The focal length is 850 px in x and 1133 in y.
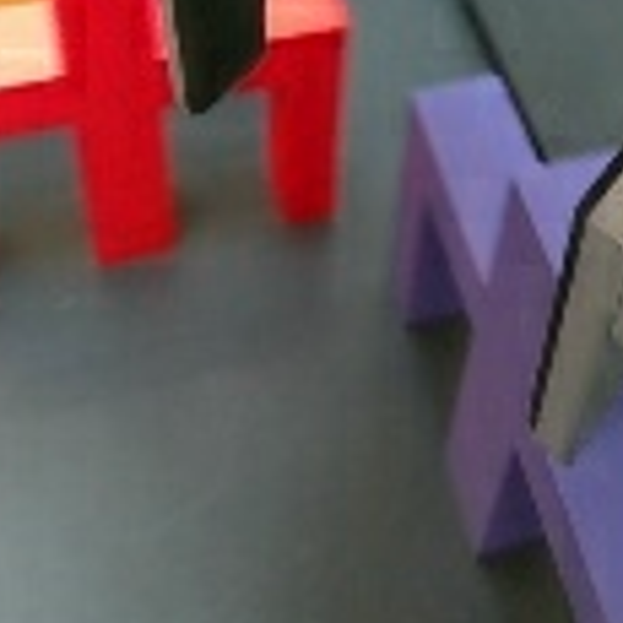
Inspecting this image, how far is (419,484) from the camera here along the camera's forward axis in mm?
281

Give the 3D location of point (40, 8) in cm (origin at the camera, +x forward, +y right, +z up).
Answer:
(28.4, -8.8, 7.4)

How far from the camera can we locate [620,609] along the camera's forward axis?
19.0cm

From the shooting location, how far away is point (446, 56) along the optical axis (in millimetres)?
388

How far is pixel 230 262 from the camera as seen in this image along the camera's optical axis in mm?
323

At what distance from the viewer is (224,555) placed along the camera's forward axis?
26.5 cm

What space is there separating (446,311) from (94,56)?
0.14 meters

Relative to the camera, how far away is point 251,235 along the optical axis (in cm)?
33.0

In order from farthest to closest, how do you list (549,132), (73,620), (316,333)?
(549,132), (316,333), (73,620)

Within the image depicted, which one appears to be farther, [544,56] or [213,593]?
[544,56]

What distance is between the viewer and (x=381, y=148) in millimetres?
358

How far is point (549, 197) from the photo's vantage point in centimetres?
20.6

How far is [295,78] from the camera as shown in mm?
292

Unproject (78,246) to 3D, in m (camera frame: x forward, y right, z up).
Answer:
(0.323, -0.088, 0.018)

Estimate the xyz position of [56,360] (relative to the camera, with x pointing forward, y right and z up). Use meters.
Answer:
(0.298, -0.089, -0.013)

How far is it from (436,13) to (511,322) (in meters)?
0.21

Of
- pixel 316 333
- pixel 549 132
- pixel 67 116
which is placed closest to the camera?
pixel 67 116

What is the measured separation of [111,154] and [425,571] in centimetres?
14.8

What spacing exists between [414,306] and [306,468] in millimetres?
62

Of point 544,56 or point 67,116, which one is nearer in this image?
point 67,116

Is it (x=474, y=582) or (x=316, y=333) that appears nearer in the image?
(x=474, y=582)

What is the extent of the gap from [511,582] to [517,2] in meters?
0.20

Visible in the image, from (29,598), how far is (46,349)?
7.2cm
